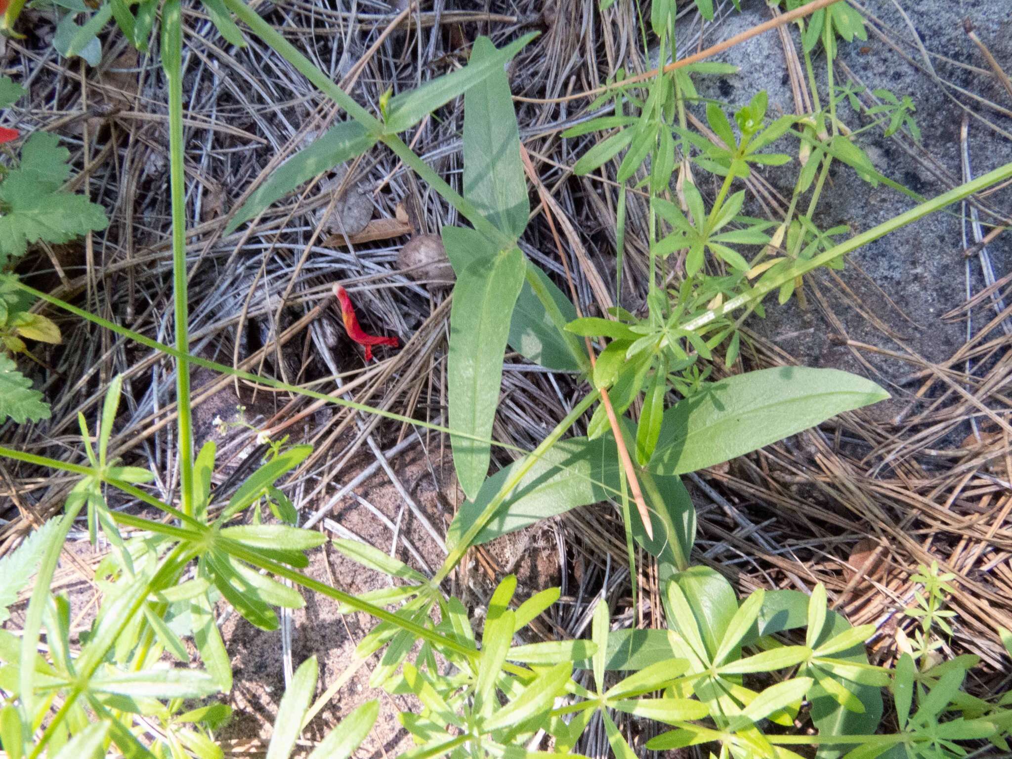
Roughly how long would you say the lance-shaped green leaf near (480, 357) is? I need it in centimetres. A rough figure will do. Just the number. 6
